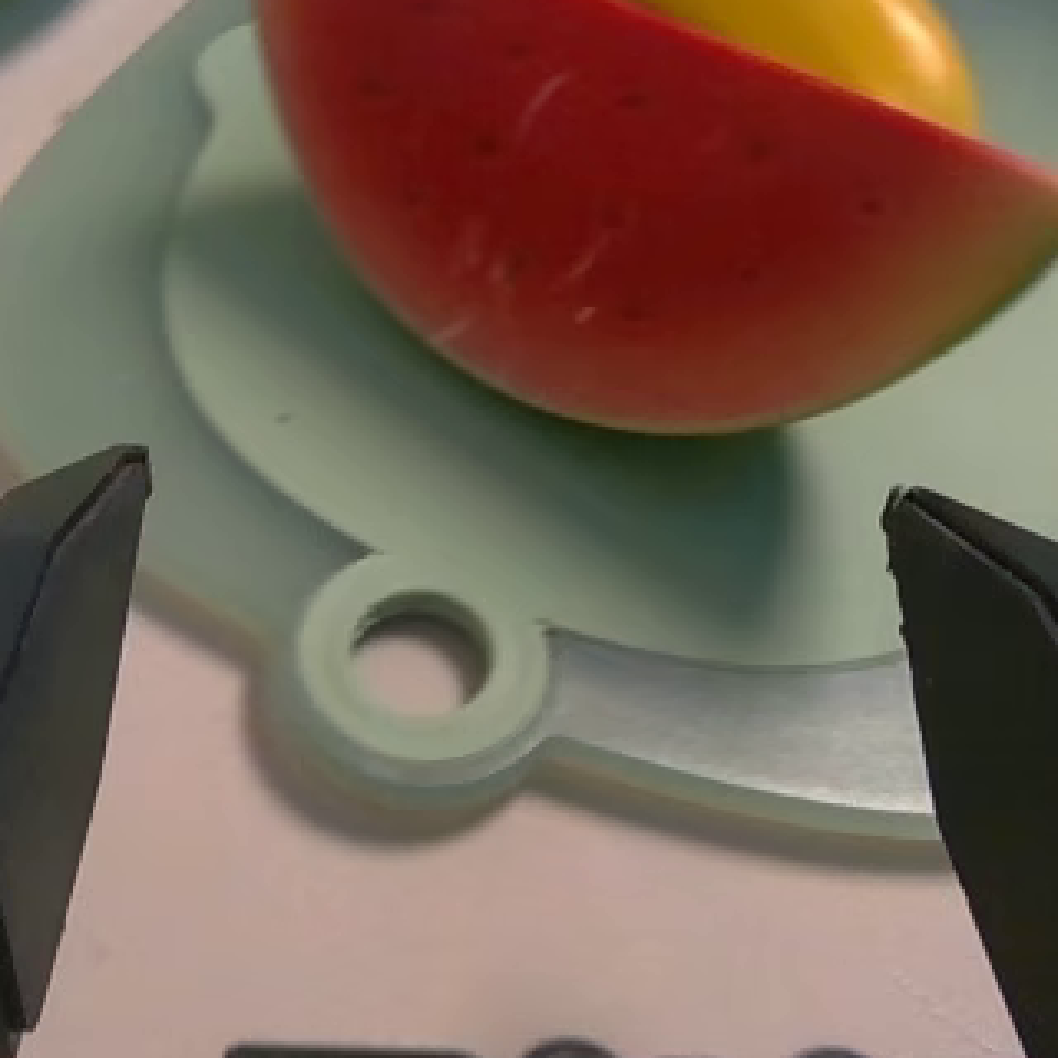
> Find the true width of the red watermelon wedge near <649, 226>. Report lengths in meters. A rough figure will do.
My estimate is 0.05 meters.
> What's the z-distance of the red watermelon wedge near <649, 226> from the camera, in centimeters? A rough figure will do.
It's about 16 centimeters away.
